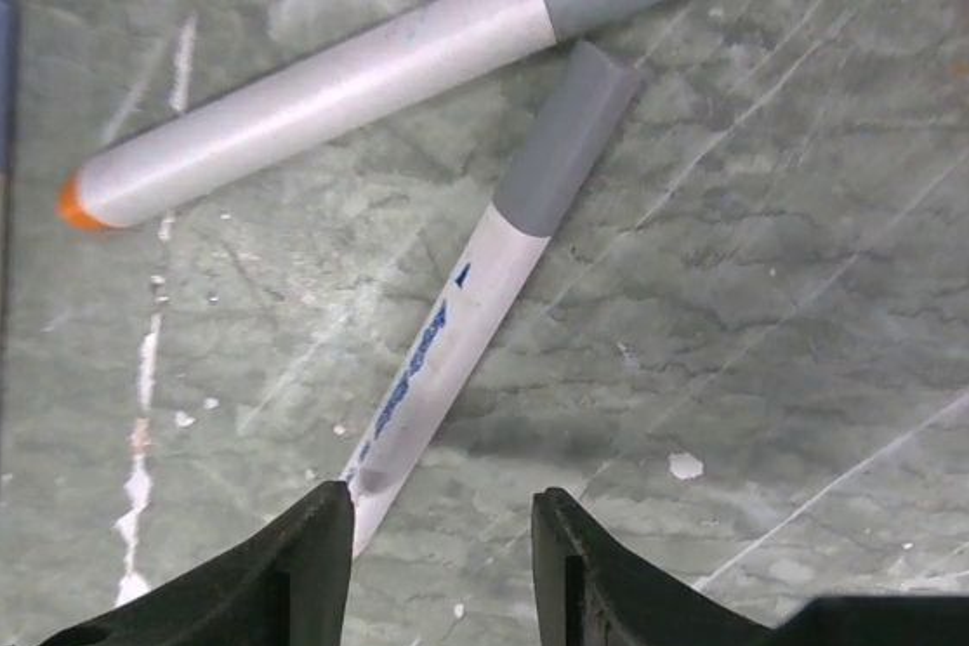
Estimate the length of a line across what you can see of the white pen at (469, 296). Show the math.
Physical size ≈ 1.2 cm
Edge pixels: (446, 283), (504, 316)
Apparent size = √((504 - 446)² + (316 - 283)²) = 67 px
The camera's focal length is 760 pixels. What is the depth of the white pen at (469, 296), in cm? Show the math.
Distance from the camera = focal length · physical size / apparent size = 760 · 1.2 / 67 = 13.6 cm
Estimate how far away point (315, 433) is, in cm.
16.7
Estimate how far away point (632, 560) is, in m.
0.103
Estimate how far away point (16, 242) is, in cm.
15.1
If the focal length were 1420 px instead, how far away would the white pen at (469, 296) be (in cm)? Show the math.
Distance from the camera = focal length · physical size / apparent size = 1420 · 1.2 / 67 = 25.4 cm
